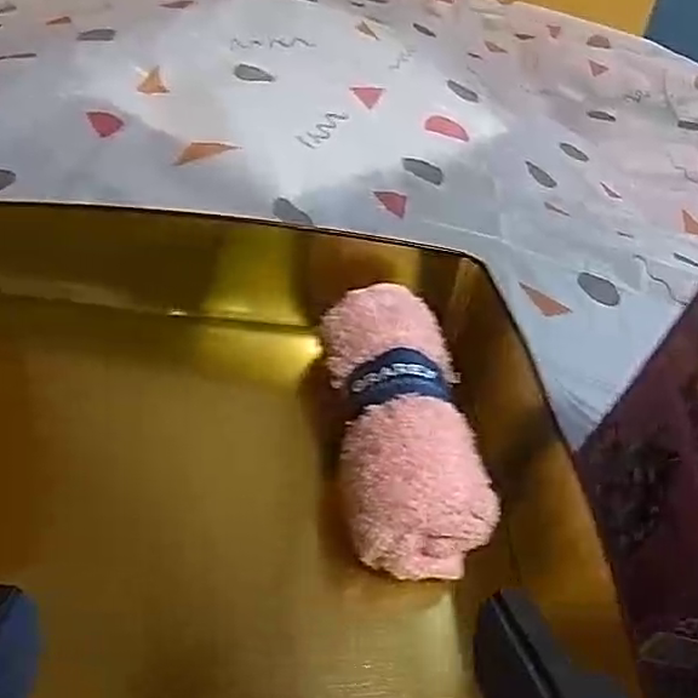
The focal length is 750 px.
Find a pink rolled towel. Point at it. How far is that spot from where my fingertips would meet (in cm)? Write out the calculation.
Where the fingertips would meet: pixel (251, 589), depth ~ 13.1 cm
Pink rolled towel: pixel (412, 447), depth ~ 24.6 cm
Forward = object depth - fingertip depth = 24.6 - 13.1 = 11.5 cm
Right of the fingertips ~ 5.4 cm
Down from the fingertips ~ -1.7 cm
Total distance = sqrt(forward**2 + right**2 + down**2) = sqrt(11.5**2 + 5.4**2 + (-1.7)**2) = 12.8 cm
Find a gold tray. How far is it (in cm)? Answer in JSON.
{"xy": [139, 581], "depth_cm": 23.9}
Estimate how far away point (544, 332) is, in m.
0.384
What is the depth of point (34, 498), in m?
0.256
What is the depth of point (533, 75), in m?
0.756
